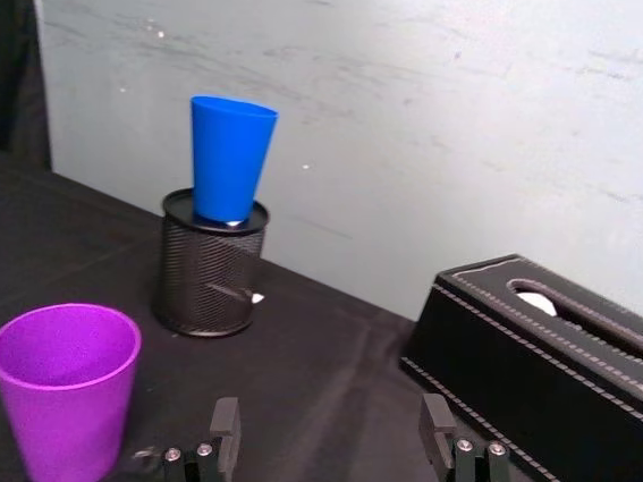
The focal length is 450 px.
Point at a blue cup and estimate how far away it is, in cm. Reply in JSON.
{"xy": [228, 155], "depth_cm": 30.6}
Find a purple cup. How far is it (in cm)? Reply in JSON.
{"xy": [64, 392], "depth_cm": 18.1}
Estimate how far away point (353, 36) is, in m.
0.635
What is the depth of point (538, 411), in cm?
29.3
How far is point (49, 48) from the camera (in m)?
0.904
